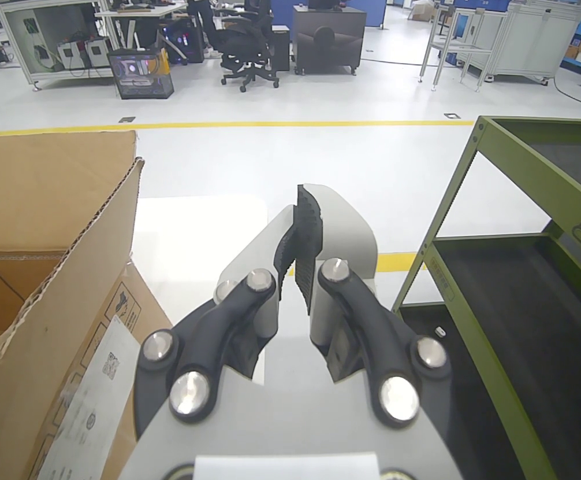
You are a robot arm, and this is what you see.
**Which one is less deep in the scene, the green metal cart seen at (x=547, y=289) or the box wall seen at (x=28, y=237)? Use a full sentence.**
Measured from the camera, the closer of the green metal cart seen at (x=547, y=289) and the box wall seen at (x=28, y=237) is the box wall.

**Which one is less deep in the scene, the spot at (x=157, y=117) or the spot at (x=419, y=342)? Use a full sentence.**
Measured from the camera, the closer of the spot at (x=157, y=117) and the spot at (x=419, y=342) is the spot at (x=419, y=342).

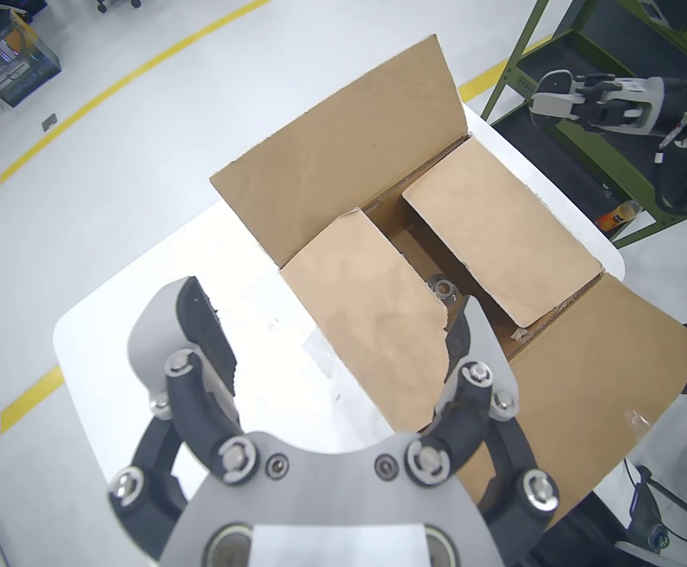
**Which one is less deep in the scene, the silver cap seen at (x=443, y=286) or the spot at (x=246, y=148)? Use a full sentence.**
Measured from the camera, the closer of the silver cap seen at (x=443, y=286) and the spot at (x=246, y=148) is the silver cap seen at (x=443, y=286).

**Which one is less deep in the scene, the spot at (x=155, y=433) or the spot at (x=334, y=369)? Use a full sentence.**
Measured from the camera, the closer of the spot at (x=155, y=433) and the spot at (x=334, y=369) is the spot at (x=155, y=433).

